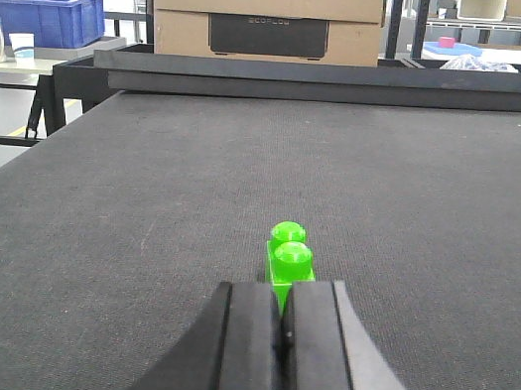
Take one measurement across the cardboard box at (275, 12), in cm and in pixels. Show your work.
Physical size ~ 43.1 cm
Opposite edges: (155, 12), (383, 12)
Size in the image = 383 - 155 = 228 px
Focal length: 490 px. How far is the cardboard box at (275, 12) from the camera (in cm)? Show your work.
Depth = focal length * physical size / size in the image = 490 * 43.1 / 228 = 92.6 cm
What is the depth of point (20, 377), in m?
0.30
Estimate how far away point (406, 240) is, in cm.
48.1
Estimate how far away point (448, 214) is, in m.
0.54
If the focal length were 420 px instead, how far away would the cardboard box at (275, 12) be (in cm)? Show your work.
Depth = focal length * physical size / size in the image = 420 * 43.1 / 228 = 79.4 cm
